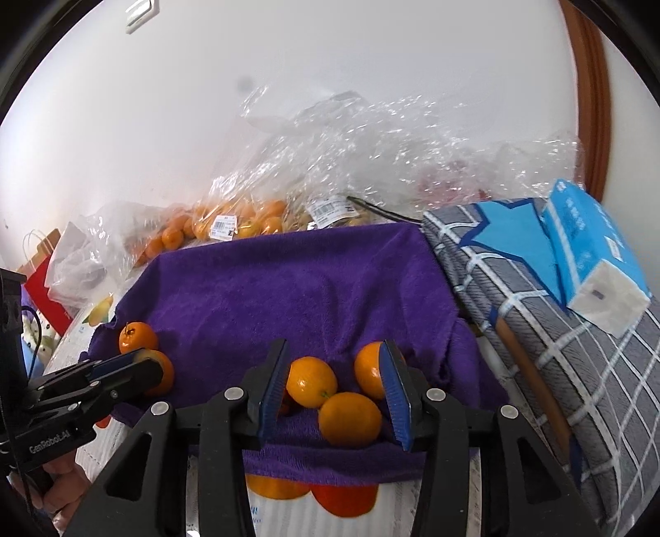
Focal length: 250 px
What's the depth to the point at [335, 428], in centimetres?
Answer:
Roughly 11.5 centimetres
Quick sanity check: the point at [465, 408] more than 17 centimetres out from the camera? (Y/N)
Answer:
N
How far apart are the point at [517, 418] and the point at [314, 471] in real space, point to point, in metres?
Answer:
Roughly 0.095 metres
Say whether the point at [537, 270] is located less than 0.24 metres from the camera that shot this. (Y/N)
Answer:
Y
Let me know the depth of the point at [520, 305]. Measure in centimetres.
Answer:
Roughly 12.8 centimetres
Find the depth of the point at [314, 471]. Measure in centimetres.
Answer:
Roughly 10.0 centimetres
